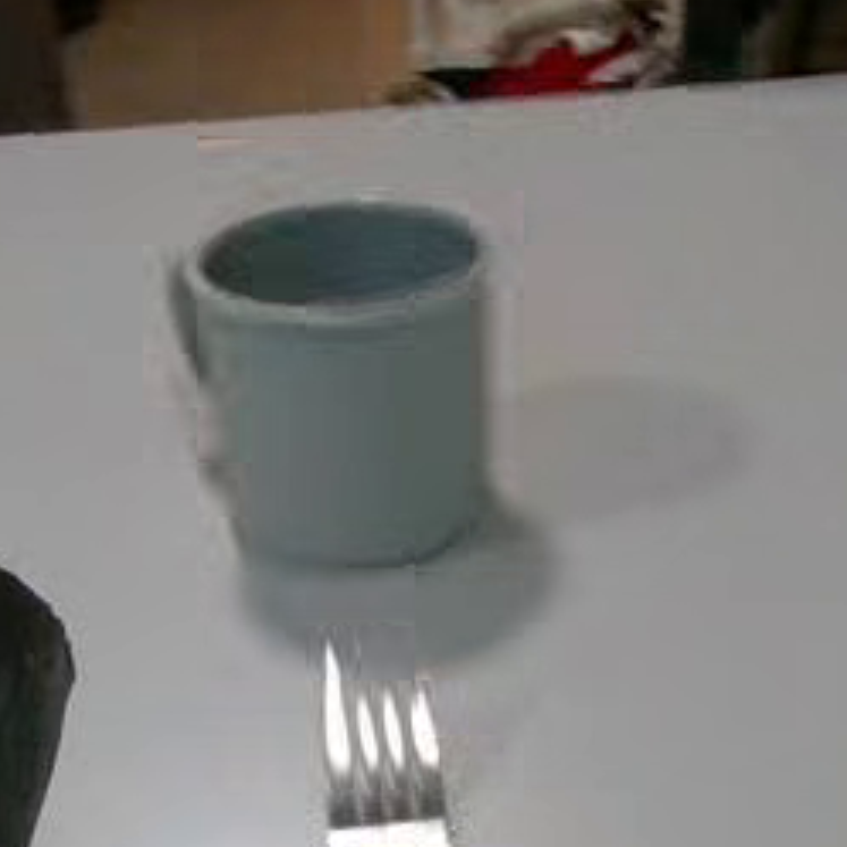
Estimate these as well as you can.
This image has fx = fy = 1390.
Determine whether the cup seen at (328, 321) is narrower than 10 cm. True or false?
True.
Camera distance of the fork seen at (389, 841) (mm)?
286 mm.
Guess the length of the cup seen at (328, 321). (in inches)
4.1 in.
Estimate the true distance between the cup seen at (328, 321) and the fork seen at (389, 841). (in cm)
12.2 cm.
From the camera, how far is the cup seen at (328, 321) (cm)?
32.8 cm.
